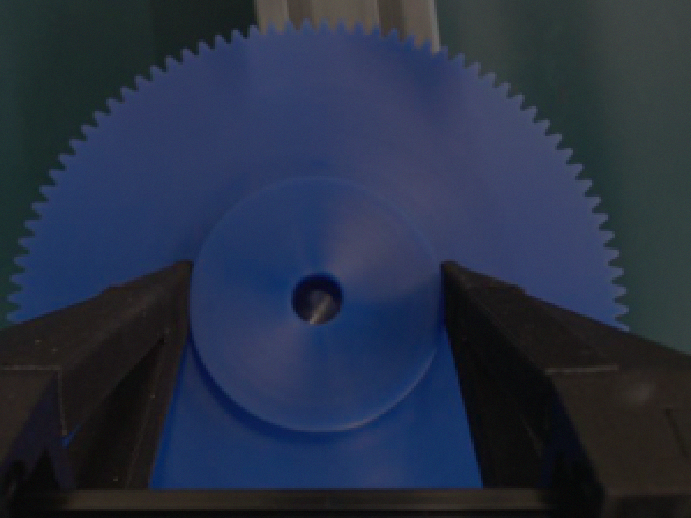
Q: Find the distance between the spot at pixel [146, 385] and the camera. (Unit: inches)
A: 5.4 inches
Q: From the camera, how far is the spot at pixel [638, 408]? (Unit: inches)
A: 3.5 inches
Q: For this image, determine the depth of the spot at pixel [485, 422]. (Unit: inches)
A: 5.2 inches
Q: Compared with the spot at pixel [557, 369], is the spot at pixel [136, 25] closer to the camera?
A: no
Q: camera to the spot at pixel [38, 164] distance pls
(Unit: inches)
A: 10.6 inches
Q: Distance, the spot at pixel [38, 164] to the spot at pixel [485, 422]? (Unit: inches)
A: 8.3 inches
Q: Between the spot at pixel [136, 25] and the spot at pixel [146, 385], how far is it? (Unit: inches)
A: 6.6 inches
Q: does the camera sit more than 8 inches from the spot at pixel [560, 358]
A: no
